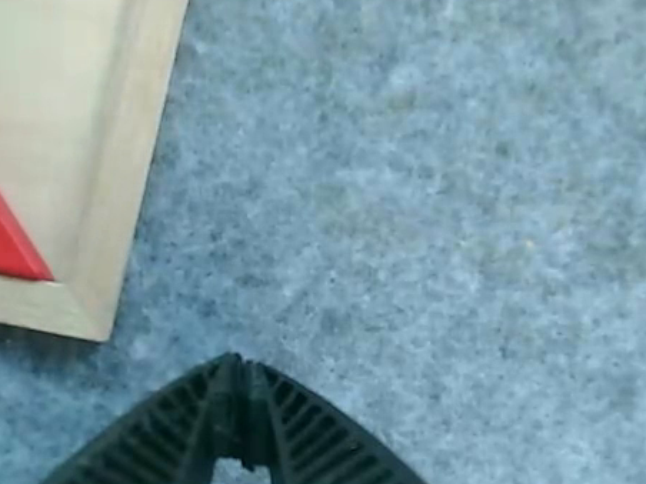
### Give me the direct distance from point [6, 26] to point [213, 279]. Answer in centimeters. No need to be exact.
Approximately 7 cm

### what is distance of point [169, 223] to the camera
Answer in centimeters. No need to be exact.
Approximately 14 cm

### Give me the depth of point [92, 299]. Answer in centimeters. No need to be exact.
Approximately 13 cm

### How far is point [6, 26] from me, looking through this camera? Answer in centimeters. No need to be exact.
Approximately 14 cm

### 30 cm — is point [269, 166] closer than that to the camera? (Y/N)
Y

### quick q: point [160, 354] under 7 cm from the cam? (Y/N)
N

